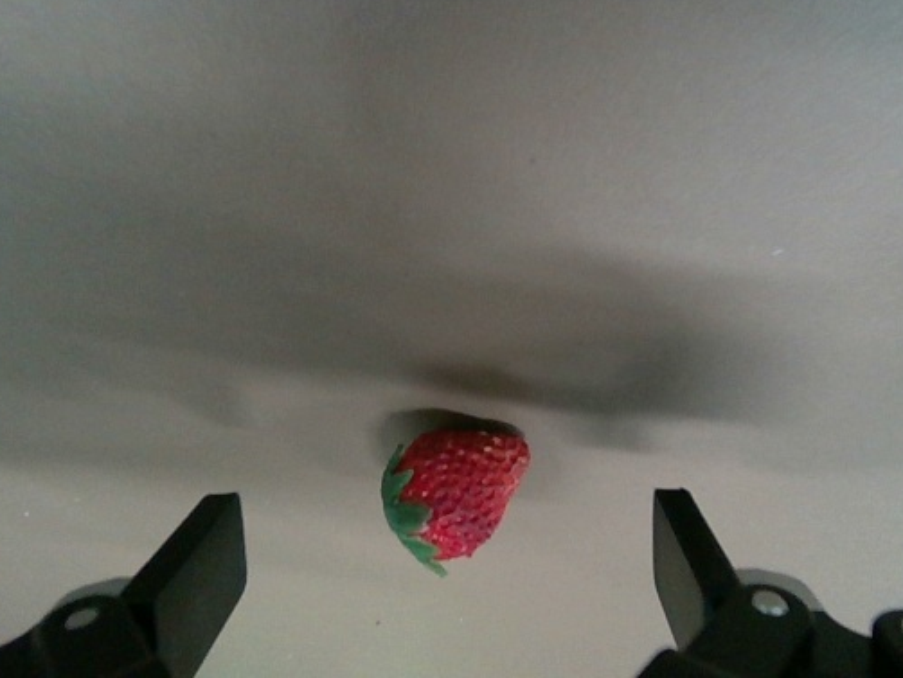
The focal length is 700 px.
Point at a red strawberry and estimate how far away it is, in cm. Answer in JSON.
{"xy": [448, 488], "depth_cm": 16.3}
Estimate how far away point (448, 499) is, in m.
0.163
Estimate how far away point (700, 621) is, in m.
0.113
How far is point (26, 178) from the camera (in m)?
0.152
